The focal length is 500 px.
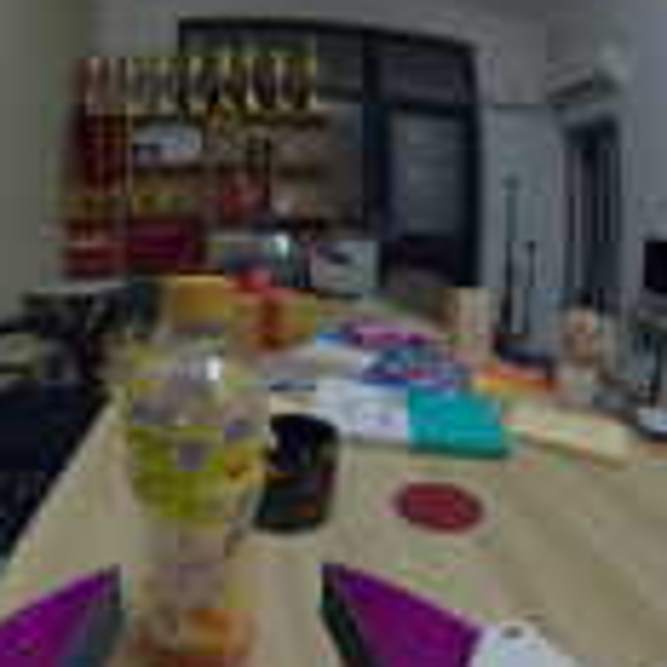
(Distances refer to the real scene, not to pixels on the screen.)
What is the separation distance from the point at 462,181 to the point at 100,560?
3.973 metres

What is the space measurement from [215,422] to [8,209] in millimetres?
2704

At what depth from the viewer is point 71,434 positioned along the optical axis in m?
1.195

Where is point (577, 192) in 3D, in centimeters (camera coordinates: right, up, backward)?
(219.3, 123.9, -389.1)

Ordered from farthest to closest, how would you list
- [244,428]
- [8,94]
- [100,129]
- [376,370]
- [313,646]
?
[100,129] > [8,94] > [376,370] > [313,646] > [244,428]

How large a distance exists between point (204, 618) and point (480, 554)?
25.5 centimetres

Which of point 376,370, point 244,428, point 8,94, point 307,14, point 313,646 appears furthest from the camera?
point 307,14

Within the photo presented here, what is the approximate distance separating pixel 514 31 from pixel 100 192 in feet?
12.295

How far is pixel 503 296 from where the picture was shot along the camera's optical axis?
403.5 centimetres

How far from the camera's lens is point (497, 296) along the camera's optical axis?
402.5cm

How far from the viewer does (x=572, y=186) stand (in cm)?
390.9

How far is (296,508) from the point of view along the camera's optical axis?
39.8 cm

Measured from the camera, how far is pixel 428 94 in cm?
365.4

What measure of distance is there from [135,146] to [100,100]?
17.80 inches

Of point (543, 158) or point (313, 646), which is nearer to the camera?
point (313, 646)

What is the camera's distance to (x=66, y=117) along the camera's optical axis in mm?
2865

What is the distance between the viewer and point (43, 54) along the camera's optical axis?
2348 millimetres

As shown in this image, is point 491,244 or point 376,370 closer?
point 376,370

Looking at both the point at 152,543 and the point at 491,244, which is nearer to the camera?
the point at 152,543

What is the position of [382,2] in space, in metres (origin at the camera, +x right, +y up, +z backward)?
(0.553, 2.674, -3.421)

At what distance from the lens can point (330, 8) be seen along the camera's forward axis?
3367 mm

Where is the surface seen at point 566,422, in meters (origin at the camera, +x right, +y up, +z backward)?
(0.359, -0.123, -0.694)

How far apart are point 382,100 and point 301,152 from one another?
2.762 ft
